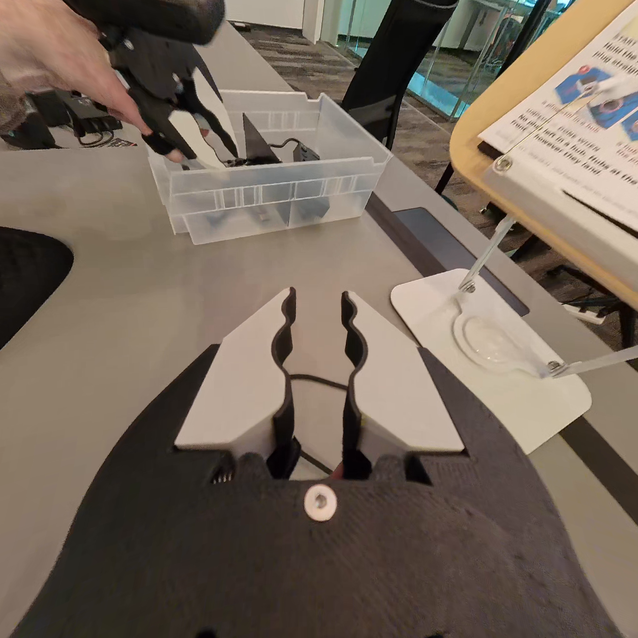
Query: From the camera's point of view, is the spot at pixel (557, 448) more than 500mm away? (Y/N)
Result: N
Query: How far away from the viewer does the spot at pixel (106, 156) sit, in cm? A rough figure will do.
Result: 43cm or so.
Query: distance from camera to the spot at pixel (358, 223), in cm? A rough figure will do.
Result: The depth is 44cm.
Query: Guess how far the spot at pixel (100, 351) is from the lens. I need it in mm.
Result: 255mm from the camera.
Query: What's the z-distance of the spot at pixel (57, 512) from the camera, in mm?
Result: The depth is 188mm.
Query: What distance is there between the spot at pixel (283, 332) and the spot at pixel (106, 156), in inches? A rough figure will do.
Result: roughly 21in
